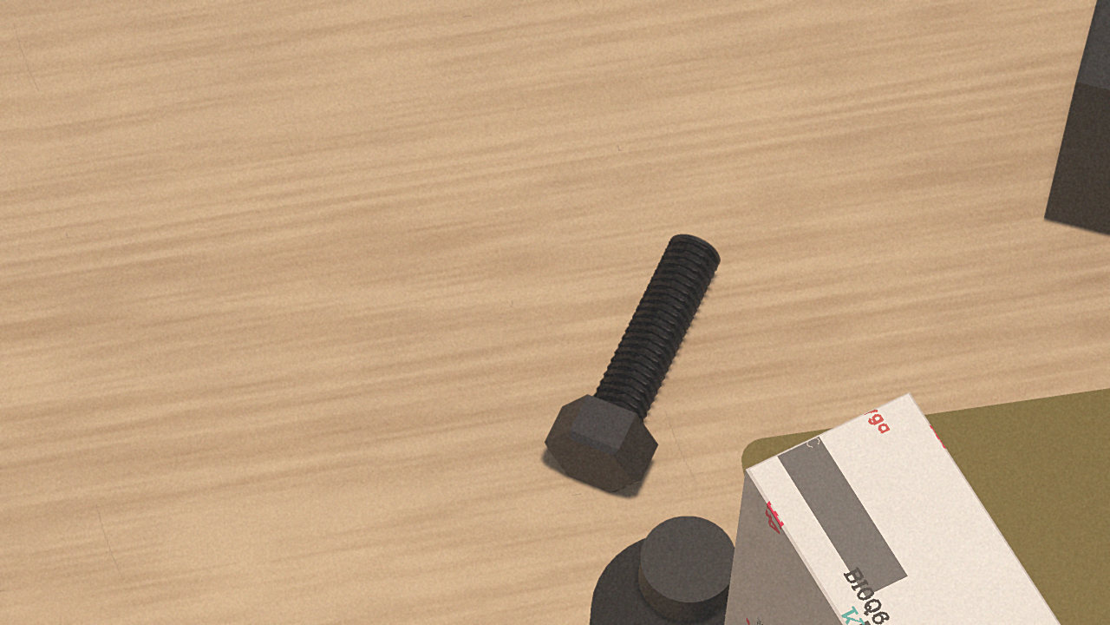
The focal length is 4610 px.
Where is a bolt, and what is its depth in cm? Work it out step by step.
Pixel: (635, 373)
Edge pixels: (582, 482), (700, 238)
Apparent size = sqrt((700 - 582)**2 + (482 - 238)**2) = 271 px
True size ~ 9.7 cm
Distance = focal length * true size / apparent size = 4610 * 9.7 / 271 = 165.0 cm
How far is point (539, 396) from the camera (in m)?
1.600
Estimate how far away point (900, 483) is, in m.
1.281
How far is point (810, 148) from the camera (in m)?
1.654
